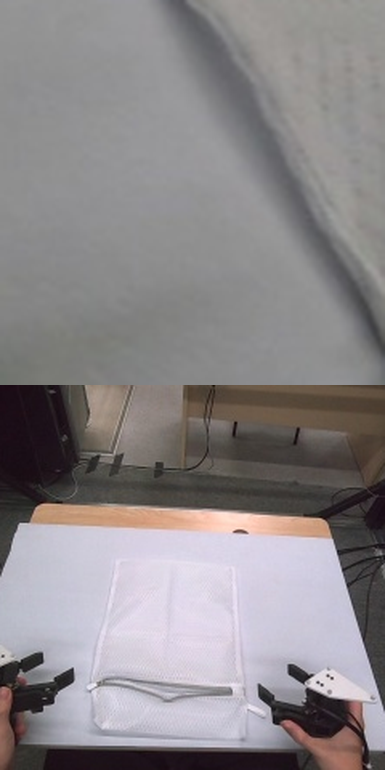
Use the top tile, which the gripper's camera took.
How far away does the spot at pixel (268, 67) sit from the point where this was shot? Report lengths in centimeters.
Depth: 20.1cm.
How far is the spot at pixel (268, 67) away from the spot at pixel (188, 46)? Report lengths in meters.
Estimated: 0.022m.
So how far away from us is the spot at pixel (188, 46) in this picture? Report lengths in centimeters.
Looks like 19.7cm.
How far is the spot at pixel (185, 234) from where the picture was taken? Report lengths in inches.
Looks like 6.5in.
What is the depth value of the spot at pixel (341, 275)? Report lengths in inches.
The camera is 6.9in from the spot at pixel (341, 275).
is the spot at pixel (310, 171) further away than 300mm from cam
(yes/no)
No.
